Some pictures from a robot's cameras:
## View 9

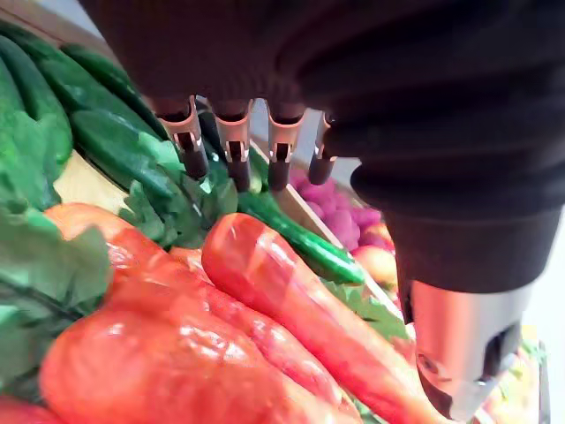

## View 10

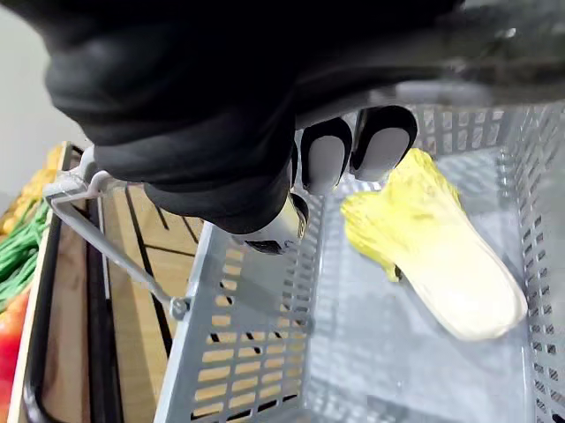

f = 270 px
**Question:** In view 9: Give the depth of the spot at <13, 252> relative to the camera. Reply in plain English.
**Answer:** 84 mm from the camera.

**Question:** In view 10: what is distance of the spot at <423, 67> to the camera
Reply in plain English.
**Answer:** Somewhere near 63 mm.

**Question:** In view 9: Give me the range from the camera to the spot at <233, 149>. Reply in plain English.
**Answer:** I'd say 163 mm.

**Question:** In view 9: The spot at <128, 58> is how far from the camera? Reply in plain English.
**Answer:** Somewhere near 70 mm.

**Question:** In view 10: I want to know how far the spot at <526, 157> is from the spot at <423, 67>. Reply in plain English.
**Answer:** Roughly 268 mm.

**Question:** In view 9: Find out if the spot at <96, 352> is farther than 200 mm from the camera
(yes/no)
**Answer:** no

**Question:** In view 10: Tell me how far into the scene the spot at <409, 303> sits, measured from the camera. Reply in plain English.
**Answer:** Depth: 288 mm.

